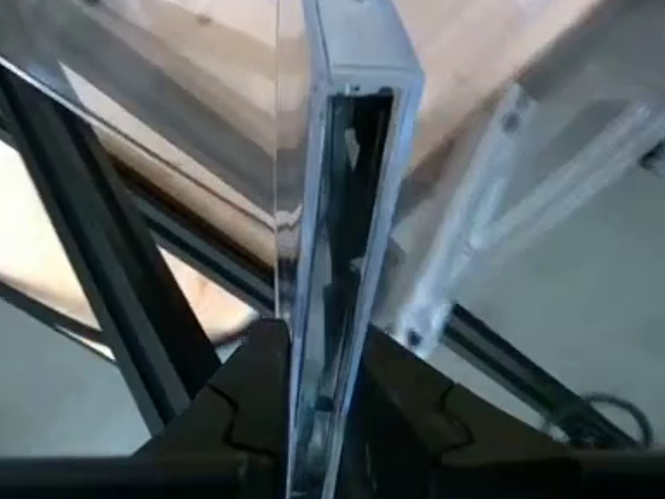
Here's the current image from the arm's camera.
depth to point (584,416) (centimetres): 42.3
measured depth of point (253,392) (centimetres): 7.3
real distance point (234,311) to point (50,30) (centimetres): 20.0
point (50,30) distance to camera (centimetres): 24.6
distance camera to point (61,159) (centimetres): 21.2
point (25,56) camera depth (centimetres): 22.9
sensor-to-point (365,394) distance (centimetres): 8.5
